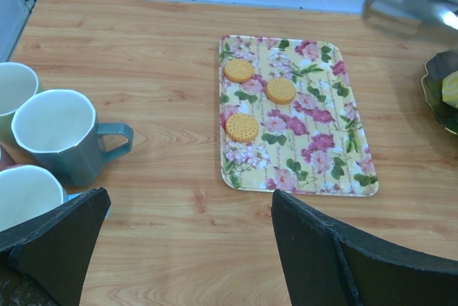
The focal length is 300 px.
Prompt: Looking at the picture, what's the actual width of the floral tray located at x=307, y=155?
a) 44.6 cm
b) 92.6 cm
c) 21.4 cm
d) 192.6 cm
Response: c

